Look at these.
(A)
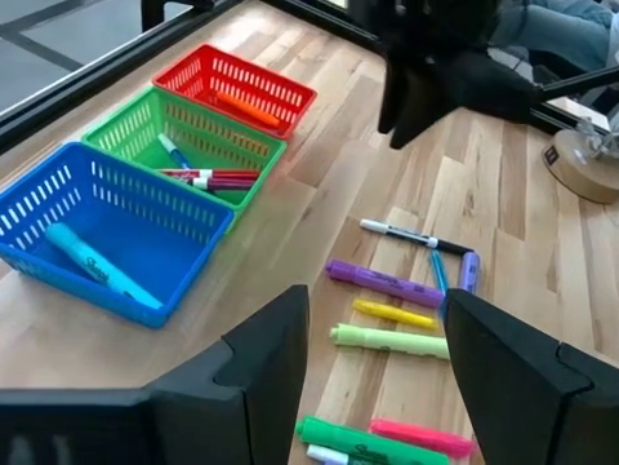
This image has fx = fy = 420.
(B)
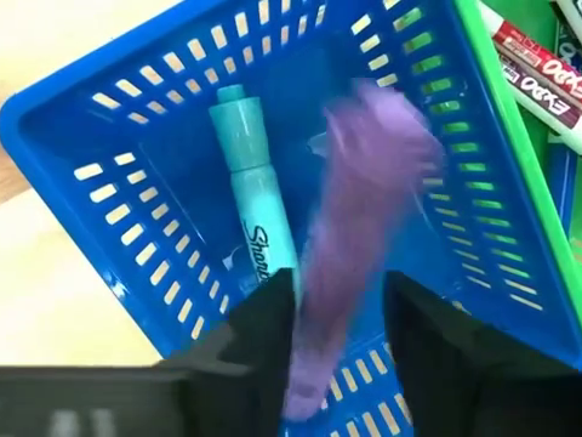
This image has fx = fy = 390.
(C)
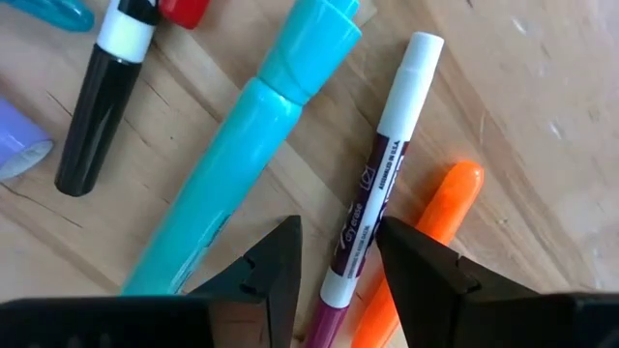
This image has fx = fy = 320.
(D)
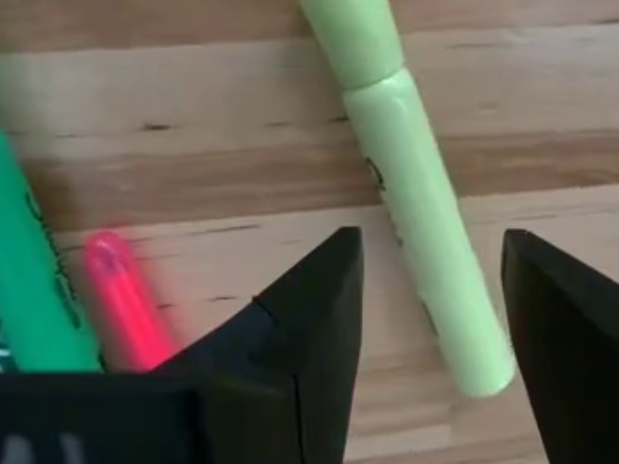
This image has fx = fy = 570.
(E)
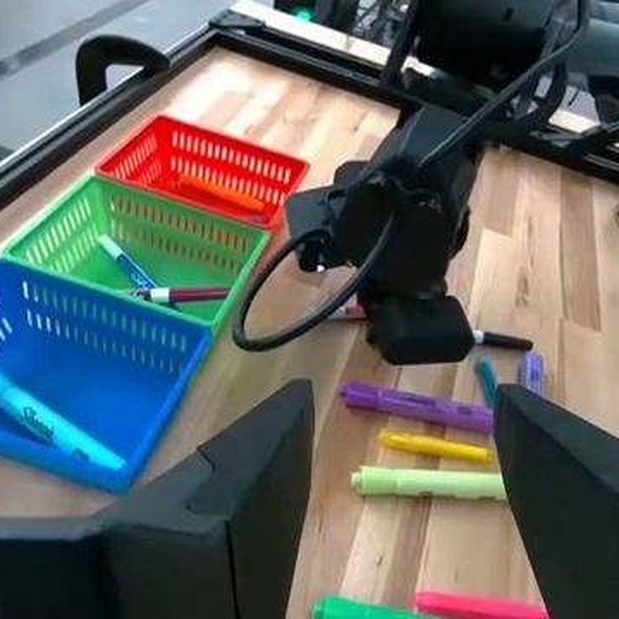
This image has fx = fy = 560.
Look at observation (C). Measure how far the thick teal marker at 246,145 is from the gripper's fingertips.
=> 2.0 inches
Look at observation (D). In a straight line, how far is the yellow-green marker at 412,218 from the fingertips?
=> 1.1 inches
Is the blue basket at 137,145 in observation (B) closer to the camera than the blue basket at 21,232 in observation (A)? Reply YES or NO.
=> YES
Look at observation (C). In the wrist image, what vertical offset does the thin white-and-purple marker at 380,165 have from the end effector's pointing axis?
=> 1.1 inches up
